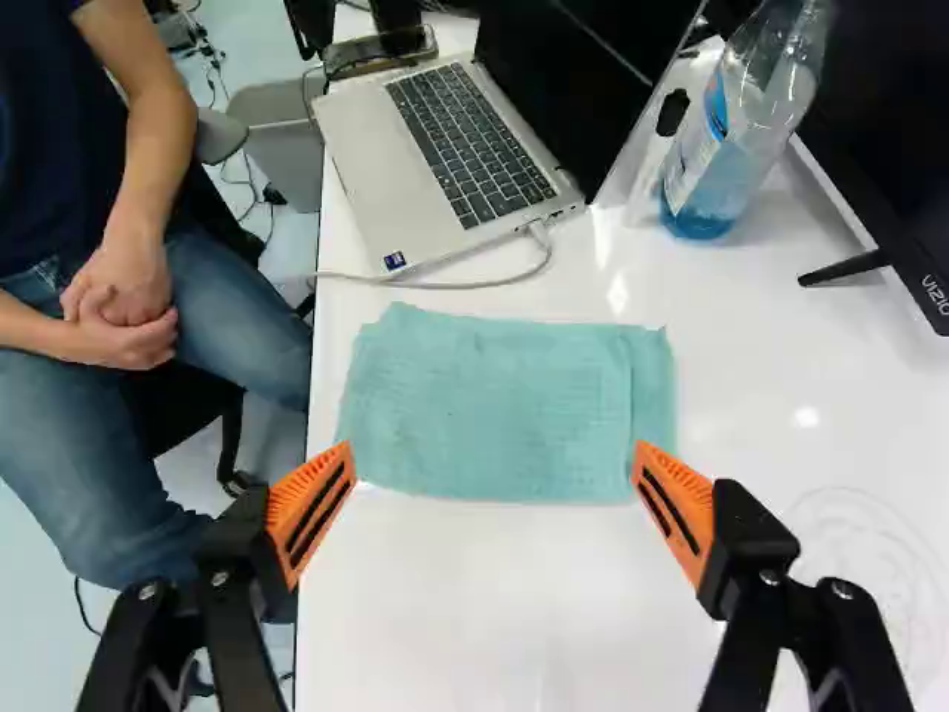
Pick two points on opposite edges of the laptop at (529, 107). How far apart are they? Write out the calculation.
Actual size ≈ 32.2 cm
Edge pixels: (341, 181), (677, 50)
Size in pixels = √((677 - 341)² + (181 - 50)²) = 361 px
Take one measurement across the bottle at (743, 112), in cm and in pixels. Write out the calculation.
Actual size ≈ 7.0 cm
Edge pixels: (704, 91), (789, 137)
Size in pixels = √((789 - 704)² + (137 - 91)²) = 97 px
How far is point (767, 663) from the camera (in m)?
0.082
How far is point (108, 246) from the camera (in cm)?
43.4
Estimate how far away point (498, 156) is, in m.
0.380
